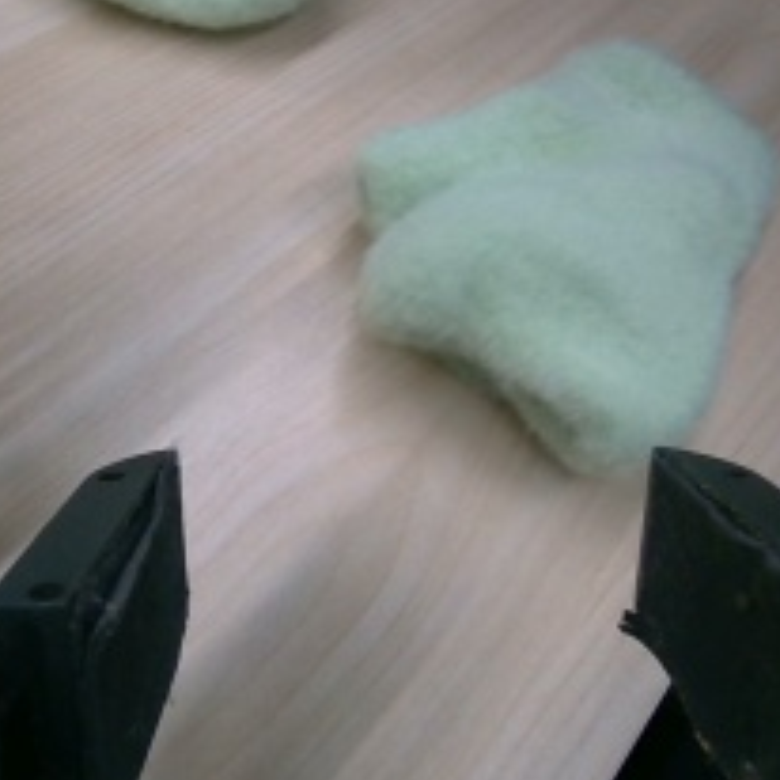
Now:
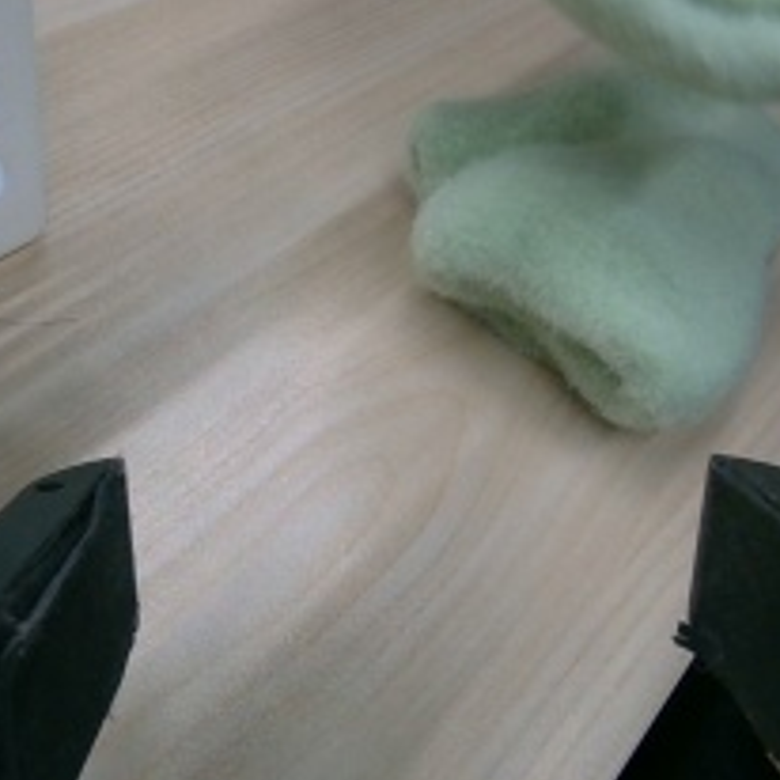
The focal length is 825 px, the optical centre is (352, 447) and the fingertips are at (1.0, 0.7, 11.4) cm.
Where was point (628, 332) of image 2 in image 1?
[581, 385]
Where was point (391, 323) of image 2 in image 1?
[345, 369]
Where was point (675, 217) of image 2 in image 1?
[631, 252]
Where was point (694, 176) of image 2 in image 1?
[651, 202]
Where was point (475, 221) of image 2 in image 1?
[420, 274]
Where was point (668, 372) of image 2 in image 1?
[623, 425]
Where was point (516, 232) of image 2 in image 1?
[463, 283]
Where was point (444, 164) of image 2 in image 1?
[394, 198]
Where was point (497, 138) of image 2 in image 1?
[448, 165]
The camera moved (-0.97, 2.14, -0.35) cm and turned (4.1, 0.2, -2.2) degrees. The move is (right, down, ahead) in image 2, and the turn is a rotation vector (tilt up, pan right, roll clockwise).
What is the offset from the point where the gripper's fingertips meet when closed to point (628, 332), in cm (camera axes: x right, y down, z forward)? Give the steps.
Same point in image 1: (581, 385)
Lens distortion: small
With the camera's turn undone = (581, 385) rotated by (-4.1, -0.2, 2.2) degrees = (578, 453)
Parallax in y = 453 − 332 = 121 px
Pixels from centre = 453 − 447 = 6 px
Depth = (focal length × move down − pixels from centre × move ahead) ÷ parallax = (825 × 2.14 − 6 × (-0.35)) ÷ 121 = (1765.5 − (-2.1)) ÷ 121 = 1767.6 ÷ 121 = 14.6 cm
Right of the camera = (x − centre x) × depth ÷ focal length = (628 − 352) × 14.6 ÷ 825 = 4.9 cm
Down from the camera = (y − centre y) × depth ÷ focal length = (332 − 447) × 14.6 ÷ 825 = -2.0 cm
Offset = (right, down, depth) − fingertips = (4.9, -2.0, 14.6) − (1.0, 0.7, 11.4) = (3.9, -2.7, 3.2) cm
Is that point where the fingertips would close? no
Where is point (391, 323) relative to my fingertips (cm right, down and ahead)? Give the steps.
Same point in image 1: (345, 369)
Lens distortion: small
With the camera's turn undone = (345, 369) rotated by (-4.1, -0.2, 2.2) degrees = (344, 428)
Parallax in y = 428 − 323 = 105 px
Pixels from centre = 428 − 447 = -19 px
Depth = (focal length × move down − pixels from centre × move ahead) ÷ parallax = (825 × 2.14 − (-19) × (-0.35)) ÷ 105 = (1765.5 − 6.65) ÷ 105 = 1758.85 ÷ 105 = 16.8 cm
Right of the camera = (x − centre x) × depth ÷ focal length = (391 − 352) × 16.8 ÷ 825 = 0.8 cm
Down from the camera = (y − centre y) × depth ÷ focal length = (323 − 447) × 16.8 ÷ 825 = -2.5 cm
Offset = (right, down, depth) − fingertips = (0.8, -2.5, 16.8) − (1.0, 0.7, 11.4) = (-0.2, -3.2, 5.4) cm
Is that point where the fingertips would close? no
